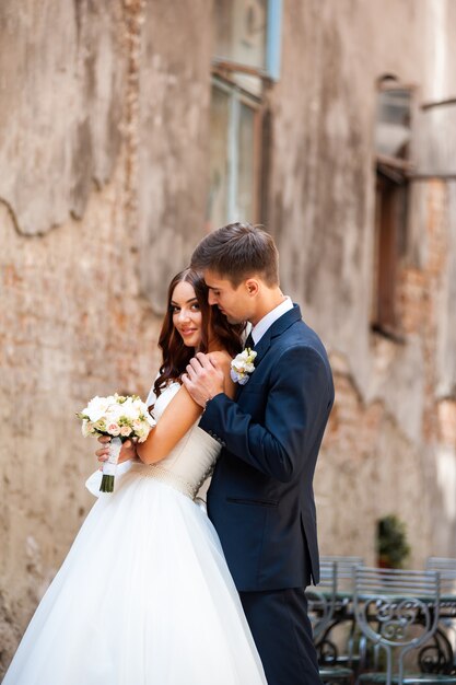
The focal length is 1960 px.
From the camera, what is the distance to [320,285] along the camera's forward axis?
16462mm

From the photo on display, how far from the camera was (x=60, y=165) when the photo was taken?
34.6 feet

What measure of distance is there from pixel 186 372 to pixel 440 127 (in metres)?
14.5

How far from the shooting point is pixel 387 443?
736 inches

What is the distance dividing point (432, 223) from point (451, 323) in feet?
3.83

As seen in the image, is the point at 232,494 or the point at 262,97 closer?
the point at 232,494

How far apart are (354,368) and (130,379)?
19.5 feet

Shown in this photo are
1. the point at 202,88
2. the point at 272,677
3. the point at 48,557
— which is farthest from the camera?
the point at 202,88

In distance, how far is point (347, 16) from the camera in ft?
57.2

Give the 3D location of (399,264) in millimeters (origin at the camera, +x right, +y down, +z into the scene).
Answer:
(1731, -788, 19722)

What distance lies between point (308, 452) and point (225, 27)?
8012mm

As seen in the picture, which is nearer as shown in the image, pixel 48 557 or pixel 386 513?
pixel 48 557

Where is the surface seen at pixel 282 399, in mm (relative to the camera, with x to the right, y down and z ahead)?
(172, 181, 6160)

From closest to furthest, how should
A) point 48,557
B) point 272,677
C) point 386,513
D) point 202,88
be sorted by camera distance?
point 272,677 → point 48,557 → point 202,88 → point 386,513

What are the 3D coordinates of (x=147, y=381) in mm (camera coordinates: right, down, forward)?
(-502, 241, 12138)

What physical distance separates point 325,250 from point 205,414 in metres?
10.4

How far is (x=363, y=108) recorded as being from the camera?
17.9m

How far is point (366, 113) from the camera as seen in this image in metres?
18.0

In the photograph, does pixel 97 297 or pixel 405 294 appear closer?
pixel 97 297

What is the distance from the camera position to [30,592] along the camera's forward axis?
33.2 ft

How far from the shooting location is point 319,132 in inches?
647

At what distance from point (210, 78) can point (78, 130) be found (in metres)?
2.65

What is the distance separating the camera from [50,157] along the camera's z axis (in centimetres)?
1042
